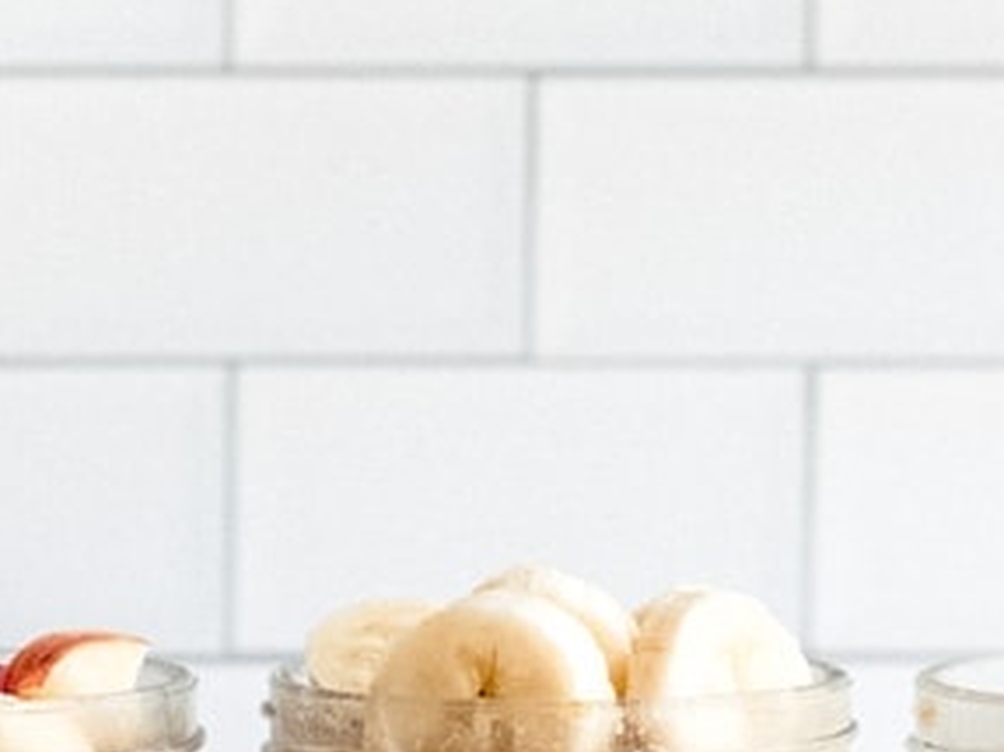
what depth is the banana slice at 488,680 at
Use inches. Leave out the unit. 32.2
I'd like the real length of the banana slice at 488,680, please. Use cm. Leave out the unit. 3.4
